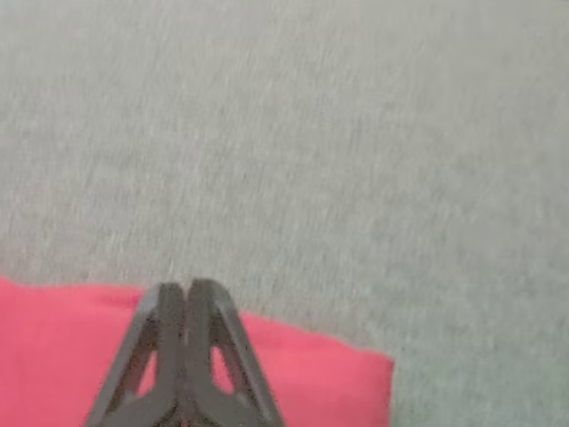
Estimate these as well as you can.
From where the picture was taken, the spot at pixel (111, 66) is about 10.4 inches away.
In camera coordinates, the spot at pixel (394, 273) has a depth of 7.9 inches.
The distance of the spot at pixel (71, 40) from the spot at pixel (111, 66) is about 1.1 inches.
